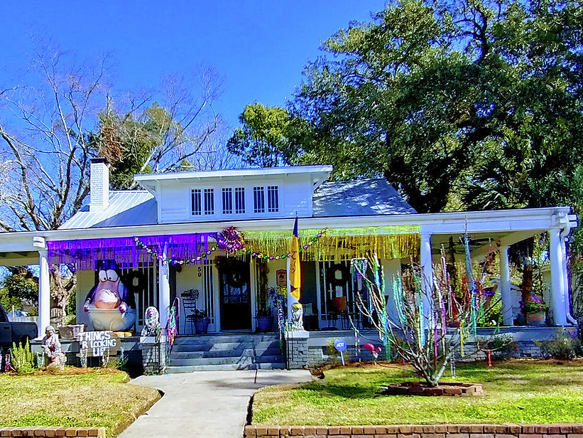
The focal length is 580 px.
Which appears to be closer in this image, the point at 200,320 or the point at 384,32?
the point at 200,320

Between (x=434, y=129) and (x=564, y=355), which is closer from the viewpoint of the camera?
(x=564, y=355)

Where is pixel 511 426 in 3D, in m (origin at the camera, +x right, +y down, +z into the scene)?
(2.34, 2.20, 6.19)

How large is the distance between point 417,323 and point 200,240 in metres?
7.25

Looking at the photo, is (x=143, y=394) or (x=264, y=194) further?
(x=264, y=194)

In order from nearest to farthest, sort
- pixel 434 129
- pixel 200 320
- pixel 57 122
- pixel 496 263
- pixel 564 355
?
pixel 564 355
pixel 200 320
pixel 434 129
pixel 496 263
pixel 57 122

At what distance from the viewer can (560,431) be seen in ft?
20.1

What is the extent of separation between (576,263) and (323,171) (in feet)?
22.5

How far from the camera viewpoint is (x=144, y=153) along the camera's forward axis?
101ft

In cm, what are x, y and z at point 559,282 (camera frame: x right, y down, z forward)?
(638, 151, 1386)

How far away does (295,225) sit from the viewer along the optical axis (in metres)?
13.2

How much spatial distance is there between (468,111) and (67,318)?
793 inches

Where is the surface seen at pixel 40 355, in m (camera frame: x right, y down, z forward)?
(-5.82, 3.17, 13.54)

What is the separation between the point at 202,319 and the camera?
1612cm

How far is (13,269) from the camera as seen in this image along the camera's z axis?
2779 centimetres

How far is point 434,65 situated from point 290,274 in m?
9.54

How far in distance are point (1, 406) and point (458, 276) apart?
44.8ft

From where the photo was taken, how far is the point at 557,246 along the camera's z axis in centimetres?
1403

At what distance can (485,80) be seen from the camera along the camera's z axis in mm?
18776

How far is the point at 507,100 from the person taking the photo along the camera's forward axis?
19.1m

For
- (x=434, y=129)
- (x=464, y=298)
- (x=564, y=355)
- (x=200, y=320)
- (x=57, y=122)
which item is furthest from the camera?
(x=57, y=122)

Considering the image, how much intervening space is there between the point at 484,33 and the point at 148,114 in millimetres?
17852

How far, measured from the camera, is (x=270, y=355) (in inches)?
537
